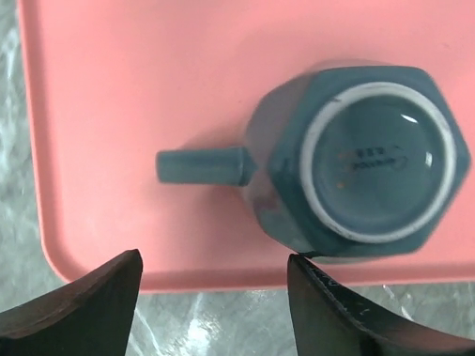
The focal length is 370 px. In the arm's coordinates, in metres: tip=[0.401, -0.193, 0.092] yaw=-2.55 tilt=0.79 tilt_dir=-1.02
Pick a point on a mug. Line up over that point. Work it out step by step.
Mug: pixel (348, 166)
Spot straight below the gripper: (214, 236)
Gap right in the image ≈ 0.041 m
Gap up in the image ≈ 0.036 m
Image right, in the arm's axes = (cos(yaw), sin(yaw)) = (cos(-2.55), sin(-2.55)) = (-0.830, -0.558)
Image up, in the arm's axes = (-sin(yaw), cos(yaw)) = (0.558, -0.830)
Move = gap right · image right + gap up · image up = 0.041 · (-0.830, -0.558) + 0.036 · (0.558, -0.830) = (-0.014, -0.053) m
New position = tip + move = (0.401, -0.193) + (-0.014, -0.053) = (0.387, -0.246) m
Distance to move = √((-0.014)² + (-0.053)²) = 0.055 m
Lined up to begin with (within 0.02 m)? 0.055 ≥ 0.02, so no
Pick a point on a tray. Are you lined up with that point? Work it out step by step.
Tray: pixel (136, 72)
Spot straight below the gripper: (214, 236)
Gap right in the image ≈ -0.044 m
Gap up in the image ≈ 0.094 m
Image right, in the arm's axes = (cos(yaw), sin(yaw)) = (cos(-2.55), sin(-2.55)) = (-0.830, -0.558)
Image up, in the arm's axes = (-sin(yaw), cos(yaw)) = (0.558, -0.830)
Move = gap right · image right + gap up · image up = -0.044 · (-0.830, -0.558) + 0.094 · (0.558, -0.830) = (0.089, -0.053) m
New position = tip + move = (0.401, -0.193) + (0.089, -0.053) = (0.490, -0.246) m
Distance to move = √(0.089² + (-0.053)²) = 0.104 m
Lined up (within 0.02 m)? 0.104 ≥ 0.02, so no
